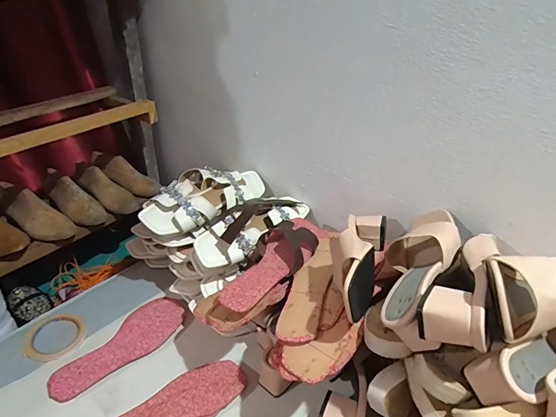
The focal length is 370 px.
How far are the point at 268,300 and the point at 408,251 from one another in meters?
0.234

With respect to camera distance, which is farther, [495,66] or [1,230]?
[1,230]

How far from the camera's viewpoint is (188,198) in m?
0.704

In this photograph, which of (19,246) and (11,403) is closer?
(11,403)

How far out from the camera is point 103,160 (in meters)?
1.067

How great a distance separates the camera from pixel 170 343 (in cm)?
68.9

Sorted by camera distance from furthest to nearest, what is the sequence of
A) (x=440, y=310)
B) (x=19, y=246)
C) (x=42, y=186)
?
(x=42, y=186), (x=19, y=246), (x=440, y=310)

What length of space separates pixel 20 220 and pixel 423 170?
33.83 inches

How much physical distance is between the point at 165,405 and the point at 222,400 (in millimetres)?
88

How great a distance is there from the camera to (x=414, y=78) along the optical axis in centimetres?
54.0

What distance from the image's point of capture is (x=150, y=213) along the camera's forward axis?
70.1 cm

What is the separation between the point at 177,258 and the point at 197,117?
62.5cm

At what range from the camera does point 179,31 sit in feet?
3.173

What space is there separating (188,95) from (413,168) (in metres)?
0.775

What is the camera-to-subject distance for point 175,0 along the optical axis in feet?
2.930

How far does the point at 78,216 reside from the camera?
2.922 feet

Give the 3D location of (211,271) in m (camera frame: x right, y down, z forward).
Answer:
(-0.119, 0.111, 0.658)

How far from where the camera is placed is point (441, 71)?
1.677 ft

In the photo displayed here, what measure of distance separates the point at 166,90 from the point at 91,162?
0.964 ft

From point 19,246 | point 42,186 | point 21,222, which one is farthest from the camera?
point 42,186

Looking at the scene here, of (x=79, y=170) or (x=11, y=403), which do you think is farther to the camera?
(x=79, y=170)

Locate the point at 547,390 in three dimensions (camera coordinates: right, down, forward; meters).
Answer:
(0.270, 0.182, 0.371)

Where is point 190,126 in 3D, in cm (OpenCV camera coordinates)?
(-28.5, -26.7, 120.5)
